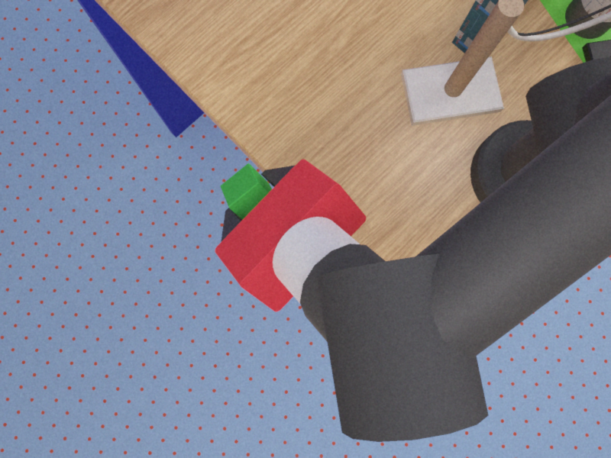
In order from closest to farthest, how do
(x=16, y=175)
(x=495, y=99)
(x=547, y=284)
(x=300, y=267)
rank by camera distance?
(x=547, y=284) → (x=300, y=267) → (x=495, y=99) → (x=16, y=175)

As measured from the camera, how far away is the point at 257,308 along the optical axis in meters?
1.282

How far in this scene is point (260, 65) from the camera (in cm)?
66.6

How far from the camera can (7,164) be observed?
4.367ft

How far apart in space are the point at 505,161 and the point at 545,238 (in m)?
0.337

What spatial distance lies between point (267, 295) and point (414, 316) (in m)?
0.165

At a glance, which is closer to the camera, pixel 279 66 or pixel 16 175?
pixel 279 66

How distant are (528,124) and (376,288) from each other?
416mm

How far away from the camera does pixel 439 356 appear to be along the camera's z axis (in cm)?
30.2

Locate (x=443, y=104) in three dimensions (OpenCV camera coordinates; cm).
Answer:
(17.0, -15.3, 64.4)

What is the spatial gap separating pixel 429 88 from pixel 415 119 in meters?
0.044

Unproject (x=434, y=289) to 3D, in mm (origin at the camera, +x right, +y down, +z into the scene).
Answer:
(76, 36, 308)

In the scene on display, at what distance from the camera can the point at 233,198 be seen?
0.500m

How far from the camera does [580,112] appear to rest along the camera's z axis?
0.447 metres

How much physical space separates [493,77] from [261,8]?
0.308 metres

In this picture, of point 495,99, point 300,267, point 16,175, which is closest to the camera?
point 300,267

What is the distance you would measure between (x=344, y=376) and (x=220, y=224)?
1026 mm

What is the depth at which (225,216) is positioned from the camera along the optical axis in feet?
1.656

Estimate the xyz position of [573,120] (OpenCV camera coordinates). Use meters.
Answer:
(0.234, -0.095, 0.454)

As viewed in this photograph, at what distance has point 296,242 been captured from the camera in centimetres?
40.0

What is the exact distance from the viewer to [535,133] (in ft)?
1.648

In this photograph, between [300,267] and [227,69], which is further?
[227,69]

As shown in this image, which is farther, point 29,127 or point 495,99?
point 29,127
